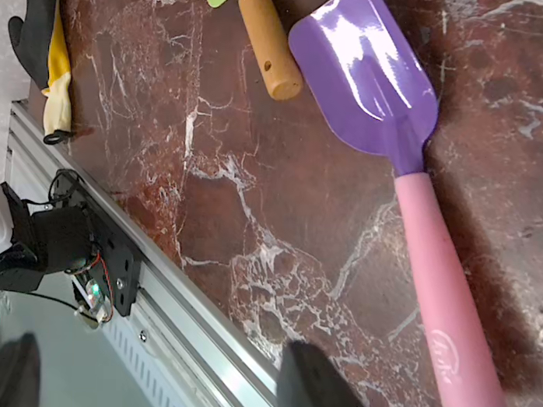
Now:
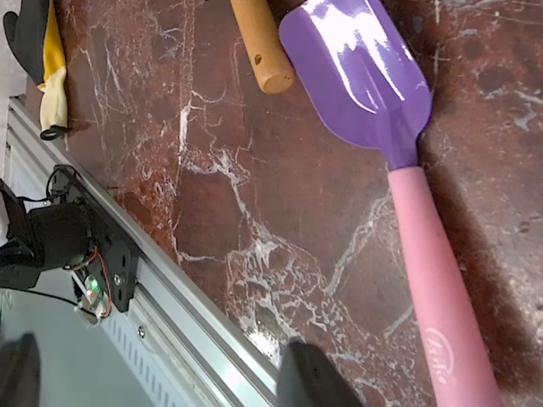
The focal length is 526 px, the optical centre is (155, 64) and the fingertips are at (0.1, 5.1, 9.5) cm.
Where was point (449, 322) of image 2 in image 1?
[454, 324]
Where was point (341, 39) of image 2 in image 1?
[350, 48]
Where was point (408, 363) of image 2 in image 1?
[411, 365]
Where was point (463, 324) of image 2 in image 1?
[467, 327]
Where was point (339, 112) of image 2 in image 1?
[347, 119]
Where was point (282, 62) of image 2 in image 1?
[291, 69]
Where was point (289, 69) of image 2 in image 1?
[298, 76]
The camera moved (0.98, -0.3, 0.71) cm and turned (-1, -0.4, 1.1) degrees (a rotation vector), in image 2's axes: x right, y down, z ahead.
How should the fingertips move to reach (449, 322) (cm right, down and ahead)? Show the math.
In image 1: (454, 324)
Lens distortion: small
With the camera's turn undone = (454, 324) rotated by (1, 0.4, -1.1) degrees = (461, 308)
Shift in y = 308 − 322 = -14 px
Pixels from centre = 308 − 64 = 244 px
Depth = (focal length × move down − pixels from centre × move ahead) / shift = (526 × (-0.3) − 244 × 0.71) / (-14) = (-157.8 − 173.24) / (-14) = -331.04 / (-14) = 23.6 cm
Right of the camera ≈ 13.3 cm
Down from the camera ≈ 10.8 cm
Offset = (right, down, depth) − fingertips = (13.3, 10.8, 23.6) − (0.1, 5.1, 9.5) = (13.2, 5.7, 14.1) cm
Would the fingertips close on that exact spot? no
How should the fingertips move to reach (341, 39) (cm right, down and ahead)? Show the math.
In image 1: (350, 48)
Lens distortion: small
With the camera's turn undone = (350, 48) rotated by (1, 0.4, -1.1) degrees = (354, 35)
Shift in x = 354 − 341 = 13 px
Pixels from centre = 354 − 155 = 199 px
Depth = (focal length × move right − pixels from centre × move ahead) / shift = (526 × 0.98 − 199 × 0.71) / 13 = (515.48 − 141.29) / 13 = 374.19 / 13 = 28.8 cm
Right of the camera = (x − centre x) × depth / focal length = (341 − 155) × 28.8 / 526 = 10.2 cm
Down from the camera = (y − centre y) × depth / focal length = (39 − 64) × 28.8 / 526 = -1.4 cm
Offset = (right, down, depth) − fingertips = (10.2, -1.4, 28.8) − (0.1, 5.1, 9.5) = (10.1, -6.5, 19.3) cm
Would the fingertips close on that exact spot? no
